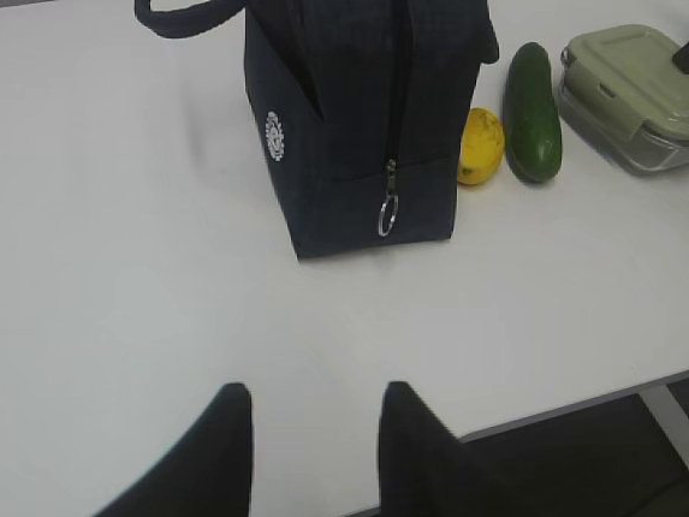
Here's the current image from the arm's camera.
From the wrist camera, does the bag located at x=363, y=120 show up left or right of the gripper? Right.
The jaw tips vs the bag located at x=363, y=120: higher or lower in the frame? Lower.
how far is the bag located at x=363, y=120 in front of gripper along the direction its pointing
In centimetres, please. Roughly 23.6 centimeters.
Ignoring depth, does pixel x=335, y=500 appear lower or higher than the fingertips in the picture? Lower.
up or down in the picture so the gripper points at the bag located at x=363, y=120 Up.
